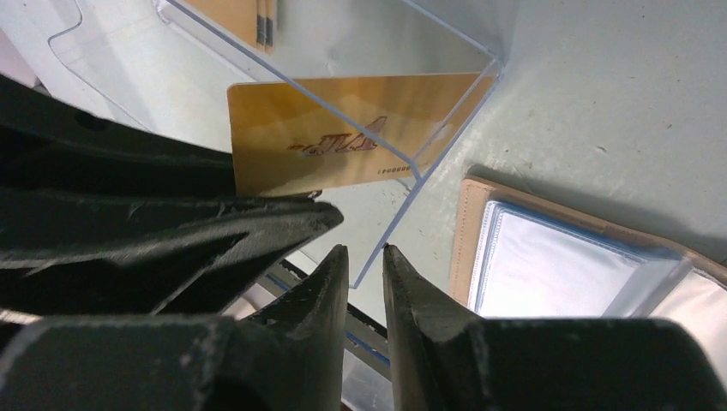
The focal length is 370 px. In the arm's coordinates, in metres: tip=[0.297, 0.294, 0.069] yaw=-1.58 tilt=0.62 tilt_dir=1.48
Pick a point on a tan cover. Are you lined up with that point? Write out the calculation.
Tan cover: at (480, 190)
Spot straight below the gripper: (425, 180)
Gap right in the image ~ 0.025 m
Gap up in the image ~ 0.004 m
Image right, in the arm's axes = (cos(yaw), sin(yaw)) = (cos(-1.58), sin(-1.58)) = (-0.009, -1.000)
Image up, in the arm's axes = (-sin(yaw), cos(yaw)) = (1.000, -0.009)
Move = gap right * image right + gap up * image up = 0.025 * (-0.009, -1.000) + 0.004 * (1.000, -0.009) = (0.004, -0.025) m
Goal = tip + move = (0.297, 0.294) + (0.004, -0.025) = (0.301, 0.269) m
Distance to move = sqrt(0.004**2 + (-0.025)**2) = 0.025 m
Lined up (within 0.02 m)? 0.025 >= 0.02, so no
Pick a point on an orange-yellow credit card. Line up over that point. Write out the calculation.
Orange-yellow credit card: at (301, 153)
Spot straight below the gripper: (425, 180)
Gap right in the image ~ -0.016 m
Gap up in the image ~ 0.049 m
Image right, in the arm's axes = (cos(yaw), sin(yaw)) = (cos(-1.58), sin(-1.58)) = (-0.009, -1.000)
Image up, in the arm's axes = (-sin(yaw), cos(yaw)) = (1.000, -0.009)
Move = gap right * image right + gap up * image up = -0.016 * (-0.009, -1.000) + 0.049 * (1.000, -0.009) = (0.049, 0.016) m
Goal = tip + move = (0.297, 0.294) + (0.049, 0.016) = (0.346, 0.310) m
Distance to move = sqrt(0.049**2 + 0.016**2) = 0.052 m
Lined up before the move (within 0.02 m)? 0.052 >= 0.02, so no
